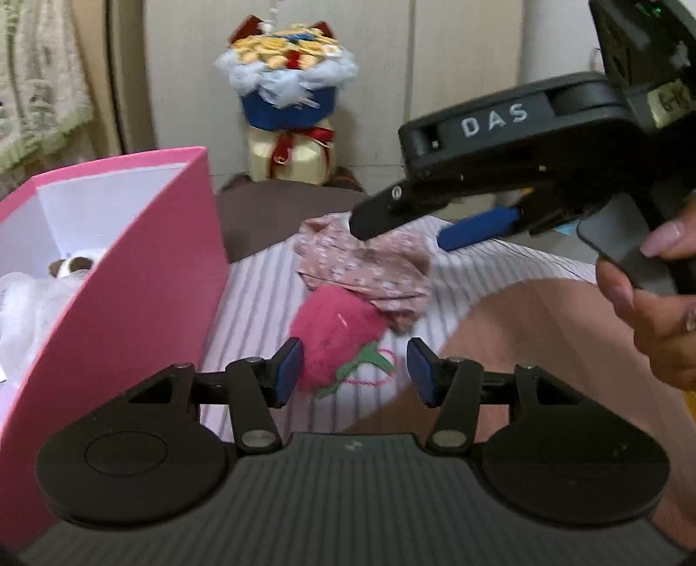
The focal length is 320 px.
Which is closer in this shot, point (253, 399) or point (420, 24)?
point (253, 399)

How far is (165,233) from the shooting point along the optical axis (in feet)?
0.498

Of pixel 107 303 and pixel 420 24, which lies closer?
pixel 107 303

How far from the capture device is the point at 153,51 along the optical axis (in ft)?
1.925

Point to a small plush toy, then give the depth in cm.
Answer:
[72, 266], 14.8 cm

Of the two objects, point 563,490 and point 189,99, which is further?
point 189,99

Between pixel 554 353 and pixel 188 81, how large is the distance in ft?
3.017

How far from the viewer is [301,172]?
2.166 ft

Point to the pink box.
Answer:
[144, 279]

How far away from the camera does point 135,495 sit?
36mm

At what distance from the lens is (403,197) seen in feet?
0.431

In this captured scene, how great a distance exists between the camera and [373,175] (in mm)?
911

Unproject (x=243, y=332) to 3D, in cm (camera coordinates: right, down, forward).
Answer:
(-7.2, 4.2, 20.5)

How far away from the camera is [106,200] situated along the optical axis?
0.684ft

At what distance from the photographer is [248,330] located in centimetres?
20.7

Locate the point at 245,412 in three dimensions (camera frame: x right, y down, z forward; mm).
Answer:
(-26, 35, 70)

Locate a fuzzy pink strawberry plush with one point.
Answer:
(335, 335)

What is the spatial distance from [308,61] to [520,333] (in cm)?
53.4

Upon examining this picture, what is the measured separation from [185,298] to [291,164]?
1.721ft

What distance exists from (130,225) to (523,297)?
0.273 metres
